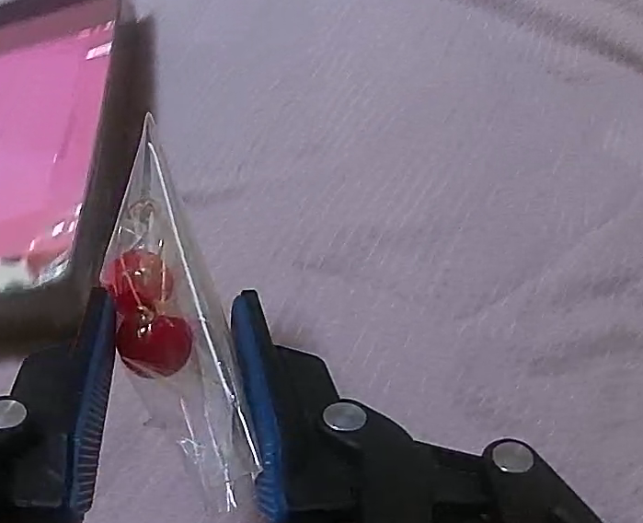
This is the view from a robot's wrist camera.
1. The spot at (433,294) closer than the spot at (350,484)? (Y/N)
N
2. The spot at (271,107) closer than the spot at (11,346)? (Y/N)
N
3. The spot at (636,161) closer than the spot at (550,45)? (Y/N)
Y
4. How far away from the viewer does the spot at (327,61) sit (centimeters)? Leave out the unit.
27.6
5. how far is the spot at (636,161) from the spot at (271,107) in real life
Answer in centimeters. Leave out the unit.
17.8
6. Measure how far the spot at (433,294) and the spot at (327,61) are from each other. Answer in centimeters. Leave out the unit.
13.8
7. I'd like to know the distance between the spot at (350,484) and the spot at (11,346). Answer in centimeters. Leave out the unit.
18.4
